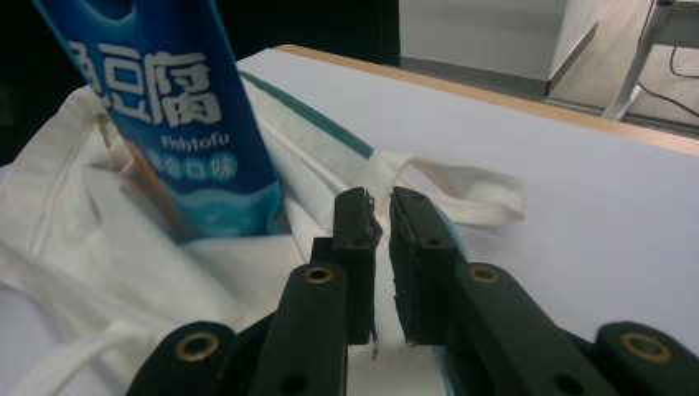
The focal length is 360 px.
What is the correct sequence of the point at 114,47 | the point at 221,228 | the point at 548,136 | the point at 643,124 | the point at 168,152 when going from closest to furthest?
the point at 114,47, the point at 168,152, the point at 221,228, the point at 548,136, the point at 643,124

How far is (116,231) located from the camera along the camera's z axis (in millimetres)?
235

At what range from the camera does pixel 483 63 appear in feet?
5.386

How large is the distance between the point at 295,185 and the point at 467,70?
66.92 inches

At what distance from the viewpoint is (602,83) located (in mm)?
1599

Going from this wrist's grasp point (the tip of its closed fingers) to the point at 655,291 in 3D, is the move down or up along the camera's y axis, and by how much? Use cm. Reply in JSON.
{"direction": "down", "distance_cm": 4.8}

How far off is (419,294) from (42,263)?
28.1 cm

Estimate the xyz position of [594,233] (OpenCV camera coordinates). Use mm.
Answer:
(176, 25, 254)

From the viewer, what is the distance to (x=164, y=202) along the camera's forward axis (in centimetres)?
23.2

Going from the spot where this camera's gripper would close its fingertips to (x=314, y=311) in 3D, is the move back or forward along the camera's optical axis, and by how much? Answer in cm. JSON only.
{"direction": "back", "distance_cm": 5.1}

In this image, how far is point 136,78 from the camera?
0.539 feet

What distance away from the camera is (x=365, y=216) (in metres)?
0.093

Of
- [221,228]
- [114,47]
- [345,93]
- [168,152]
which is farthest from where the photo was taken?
[345,93]

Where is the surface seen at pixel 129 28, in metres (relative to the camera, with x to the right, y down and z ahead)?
(-0.092, -0.071, 0.149)

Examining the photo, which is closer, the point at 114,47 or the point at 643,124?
the point at 114,47

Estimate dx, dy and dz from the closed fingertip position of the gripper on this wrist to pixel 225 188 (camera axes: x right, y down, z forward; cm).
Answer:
(-7.9, -1.4, 9.2)

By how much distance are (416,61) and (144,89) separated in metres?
1.828

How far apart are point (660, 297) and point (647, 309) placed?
0.52 inches

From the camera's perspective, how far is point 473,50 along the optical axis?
1632mm

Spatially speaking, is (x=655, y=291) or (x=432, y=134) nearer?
(x=655, y=291)

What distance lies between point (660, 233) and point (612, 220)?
0.028 m

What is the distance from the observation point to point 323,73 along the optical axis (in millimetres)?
507

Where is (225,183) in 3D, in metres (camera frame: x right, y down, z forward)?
(-0.070, -0.009, 0.202)

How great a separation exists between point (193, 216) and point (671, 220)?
0.329 metres

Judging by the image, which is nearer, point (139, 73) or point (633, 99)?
point (139, 73)

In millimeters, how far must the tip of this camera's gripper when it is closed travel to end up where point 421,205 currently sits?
20

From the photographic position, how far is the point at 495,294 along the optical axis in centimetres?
6.5
